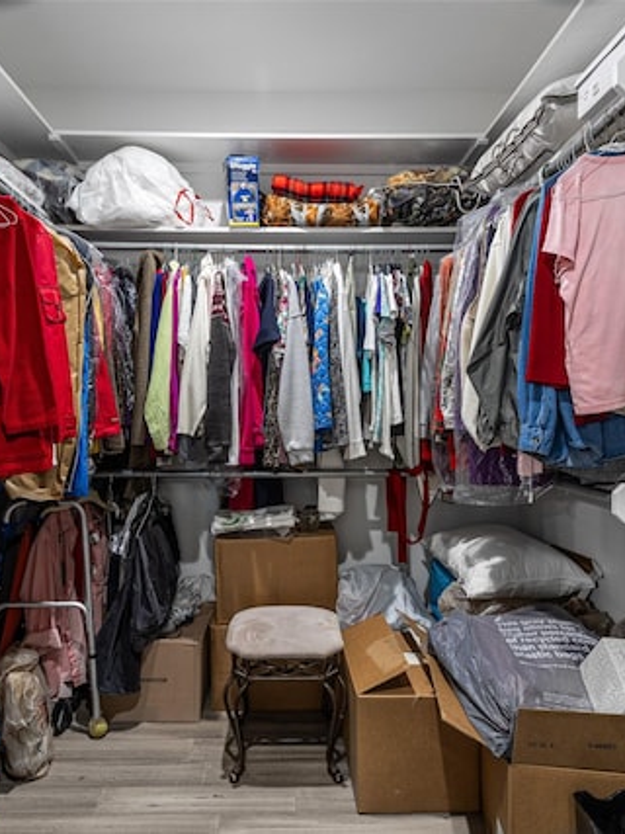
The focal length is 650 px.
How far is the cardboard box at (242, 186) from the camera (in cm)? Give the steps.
Edges: (242, 154), (243, 227)
Real size ~ 30.9 cm
Size in the image = sqrt((243 - 242)**2 + (227 - 154)**2) = 73 px
Distance from the camera = focal length * real size / size in the image = 650 * 30.9 / 73 = 275.1 cm
